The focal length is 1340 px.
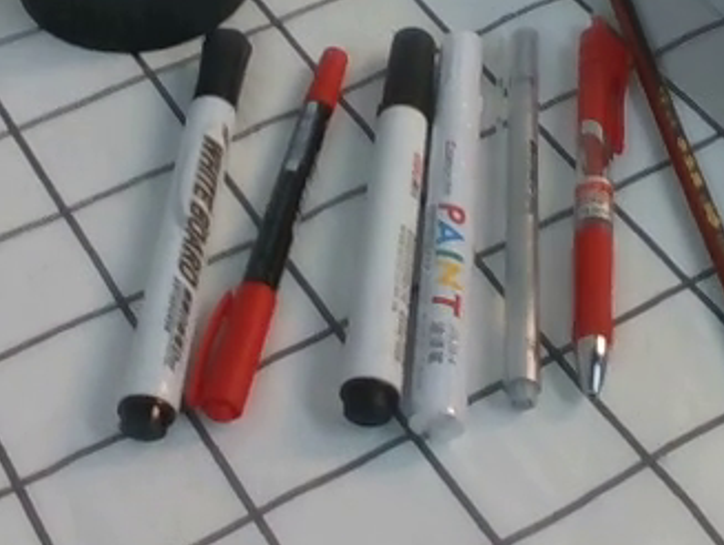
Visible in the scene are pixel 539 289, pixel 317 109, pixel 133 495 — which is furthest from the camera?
pixel 317 109

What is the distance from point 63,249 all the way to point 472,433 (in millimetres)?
134

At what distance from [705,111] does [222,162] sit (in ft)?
0.51

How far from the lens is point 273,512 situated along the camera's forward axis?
0.34m

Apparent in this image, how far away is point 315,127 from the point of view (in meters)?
0.41

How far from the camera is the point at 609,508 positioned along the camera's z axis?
0.34 meters

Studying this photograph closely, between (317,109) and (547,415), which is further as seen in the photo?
(317,109)

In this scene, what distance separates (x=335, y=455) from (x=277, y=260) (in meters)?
0.06

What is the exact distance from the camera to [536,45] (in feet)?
1.44

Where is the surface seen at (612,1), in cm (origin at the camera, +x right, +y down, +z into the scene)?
(8.5, -9.3, 45.6)

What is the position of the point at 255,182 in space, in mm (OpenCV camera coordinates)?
(-33, -28, 413)

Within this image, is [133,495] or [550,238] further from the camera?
[550,238]

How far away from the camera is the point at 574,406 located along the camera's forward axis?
0.36 metres

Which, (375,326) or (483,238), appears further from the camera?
(483,238)

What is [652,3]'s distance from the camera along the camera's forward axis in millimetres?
458

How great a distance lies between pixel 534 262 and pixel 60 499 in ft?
0.48

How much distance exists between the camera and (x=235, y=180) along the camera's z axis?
1.356 feet

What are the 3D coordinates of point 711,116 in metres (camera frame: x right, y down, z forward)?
(0.111, -0.050, 0.426)

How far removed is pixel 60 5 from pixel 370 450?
0.19m

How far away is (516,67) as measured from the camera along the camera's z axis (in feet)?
1.42

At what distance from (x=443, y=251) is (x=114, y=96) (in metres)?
0.13

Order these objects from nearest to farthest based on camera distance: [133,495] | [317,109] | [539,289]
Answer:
[133,495], [539,289], [317,109]

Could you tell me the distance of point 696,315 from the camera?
1.245 ft
